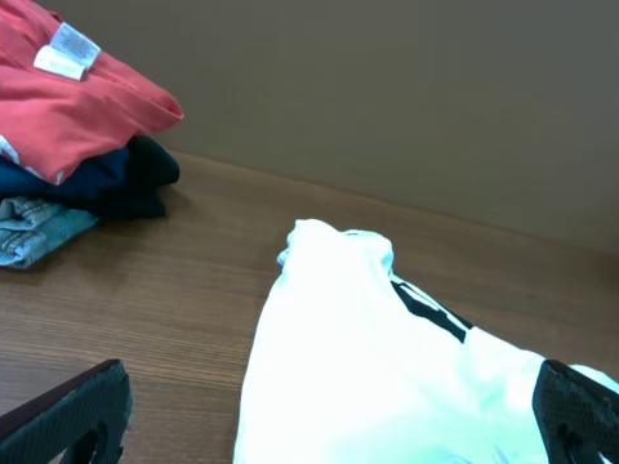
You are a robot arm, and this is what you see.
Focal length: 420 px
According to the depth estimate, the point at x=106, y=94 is 36.4 centimetres from the camera.
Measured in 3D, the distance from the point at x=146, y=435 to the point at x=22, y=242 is 17.7 centimetres.
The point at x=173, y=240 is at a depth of 42.0 centimetres.
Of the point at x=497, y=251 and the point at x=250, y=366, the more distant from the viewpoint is the point at x=497, y=251.
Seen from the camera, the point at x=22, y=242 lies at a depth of 32.3 centimetres.
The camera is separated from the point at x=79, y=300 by 32.4 centimetres.
